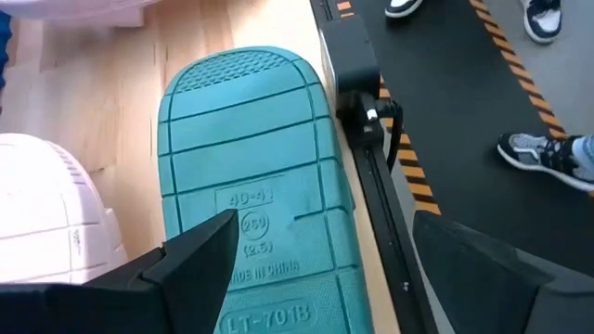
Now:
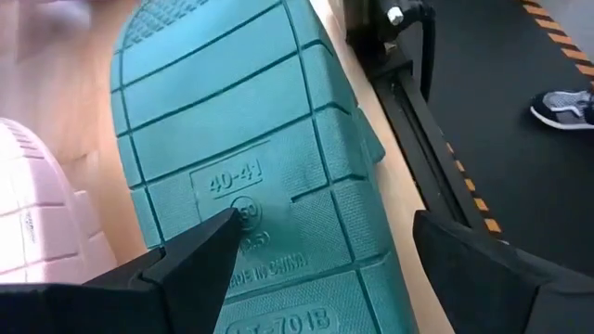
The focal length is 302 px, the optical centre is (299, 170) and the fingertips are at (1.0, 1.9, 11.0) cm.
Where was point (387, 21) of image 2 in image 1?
[366, 116]
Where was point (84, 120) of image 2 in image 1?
[104, 136]
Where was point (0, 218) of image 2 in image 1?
[53, 232]
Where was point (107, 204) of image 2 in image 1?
[122, 216]
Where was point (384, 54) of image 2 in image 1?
[363, 132]
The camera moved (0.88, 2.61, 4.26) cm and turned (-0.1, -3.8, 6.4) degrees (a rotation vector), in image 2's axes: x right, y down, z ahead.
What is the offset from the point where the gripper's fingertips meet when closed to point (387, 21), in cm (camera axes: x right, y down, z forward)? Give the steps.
In image 1: (366, 116)
Lens distortion: small
Corrected for the turn = (366, 116) rotated by (0.1, 3.8, -6.4) degrees = (381, 106)
Disparity in y = 106 - 21 = 85 px
Pixels from centre = 106 - 170 = -64 px
Depth = (focal length * move down - pixels from centre * move ahead) / disparity = (302 * 2.61 - (-64) * 4.26) / 85 = (788.22 - (-272.64)) / 85 = 1060.86 / 85 = 12.5 cm
Right of the camera = (x - centre x) * depth / focal length = (387 - 299) * 12.5 / 302 = 3.6 cm
Down from the camera = (y - centre y) * depth / focal length = (21 - 170) * 12.5 / 302 = -6.2 cm
From the fingertips = (right, down, depth) - fingertips = (3.6, -6.2, 12.5) - (1.0, 1.9, 11.0) = (2.6, -8.1, 1.5) cm
If I closed now, would that point be between the fingertips? no
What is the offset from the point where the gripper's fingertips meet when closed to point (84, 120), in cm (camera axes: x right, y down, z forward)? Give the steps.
In image 1: (104, 136)
Lens distortion: small
Corrected for the turn = (104, 136) rotated by (0.1, 3.8, -6.4) degrees = (129, 157)
Disparity in x = 129 - 84 = 45 px
Pixels from centre = 129 - 299 = -170 px
Depth = (focal length * move right - pixels from centre * move ahead) / disparity = (302 * 0.88 - (-170) * 4.26) / 45 = (265.76 - (-724.2)) / 45 = 989.96 / 45 = 22.0 cm
Right of the camera ~ -15.9 cm
Down from the camera ~ -3.7 cm
From the fingertips = (right, down, depth) - fingertips = (-15.9, -3.7, 22.0) - (1.0, 1.9, 11.0) = (-16.9, -5.6, 11.0) cm
If I closed now, would that point be between the fingertips? no
